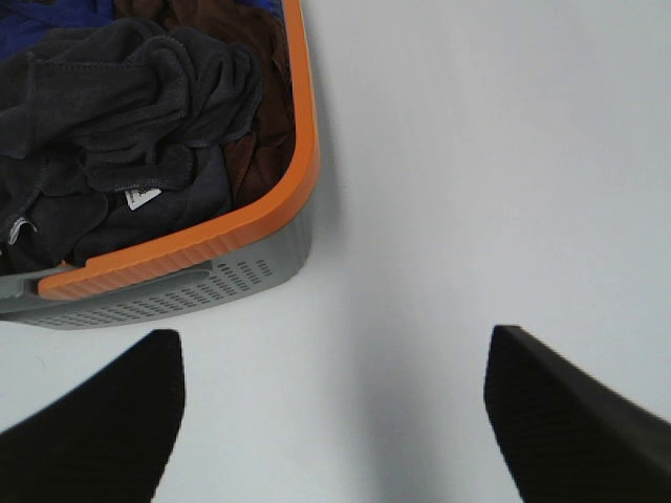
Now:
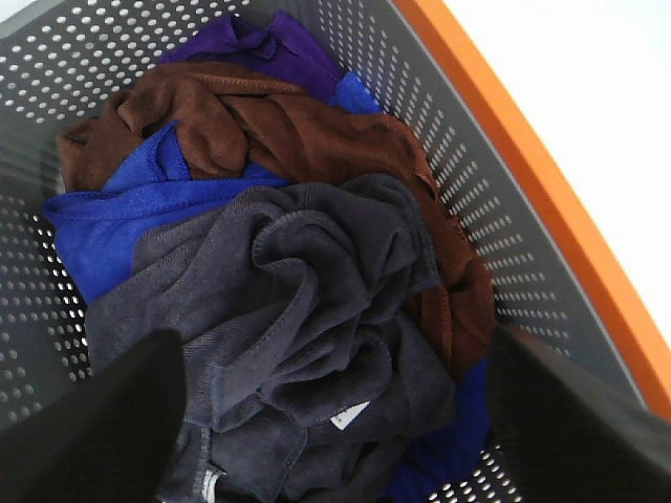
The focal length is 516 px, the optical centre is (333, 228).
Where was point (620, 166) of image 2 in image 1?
[455, 137]
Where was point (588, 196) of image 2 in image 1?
[422, 151]
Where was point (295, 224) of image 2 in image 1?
[155, 42]
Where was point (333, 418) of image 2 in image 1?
[128, 195]
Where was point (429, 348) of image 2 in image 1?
[223, 172]
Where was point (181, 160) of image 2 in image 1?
[109, 0]
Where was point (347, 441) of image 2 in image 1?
[137, 224]
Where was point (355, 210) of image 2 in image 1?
[202, 45]
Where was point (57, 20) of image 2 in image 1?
out of view
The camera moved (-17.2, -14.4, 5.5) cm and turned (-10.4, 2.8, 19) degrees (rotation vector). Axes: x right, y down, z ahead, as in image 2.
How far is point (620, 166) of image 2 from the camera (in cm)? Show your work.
In image 1: (455, 137)
Lens distortion: small
With the camera's turn undone = (455, 137) rotated by (10.4, -2.8, -19) degrees = (381, 6)
Parallax in x = 381 − 620 = -239 px
Pixels from centre = 381 − 333 = 48 px
Depth = (focal length × move right − pixels from centre × move ahead) ÷ parallax = (516 × (-17.2) − 48 × 5.5) ÷ (-239) = (-8875.2 − 264) ÷ (-239) = -9139.2 ÷ (-239) = 38.2 cm
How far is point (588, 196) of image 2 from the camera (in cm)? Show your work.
In image 1: (422, 151)
Lens distortion: small
With the camera's turn undone = (422, 151) rotated by (10.4, -2.8, -19) degrees = (353, 32)
Parallax in x = 353 − 588 = -235 px
Pixels from centre = 353 − 333 = 20 px
Depth = (focal length × move right − pixels from centre × move ahead) ÷ parallax = (516 × (-17.2) − 20 × 5.5) ÷ (-235) = (-8875.2 − 110) ÷ (-235) = -8985.2 ÷ (-235) = 38.2 cm
